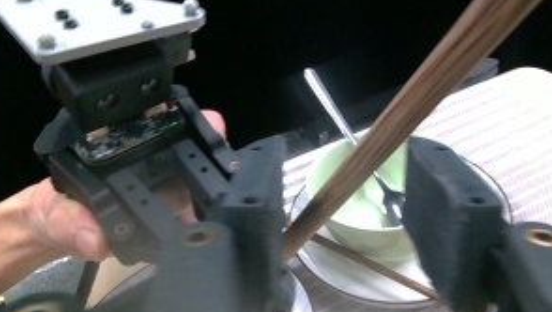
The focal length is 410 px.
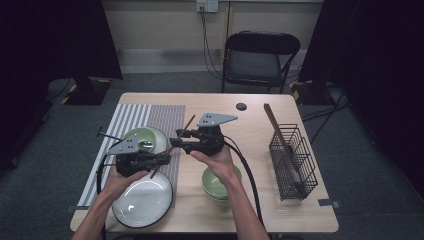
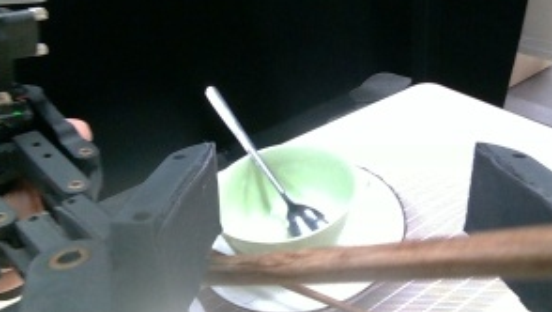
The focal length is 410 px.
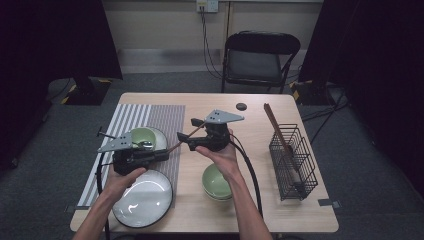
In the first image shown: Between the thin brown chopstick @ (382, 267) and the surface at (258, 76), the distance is 1.13 m.
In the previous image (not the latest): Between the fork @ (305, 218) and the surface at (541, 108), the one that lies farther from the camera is the surface at (541, 108).
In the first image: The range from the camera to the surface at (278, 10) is 1.26 m.
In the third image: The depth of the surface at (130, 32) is 1.17 m.
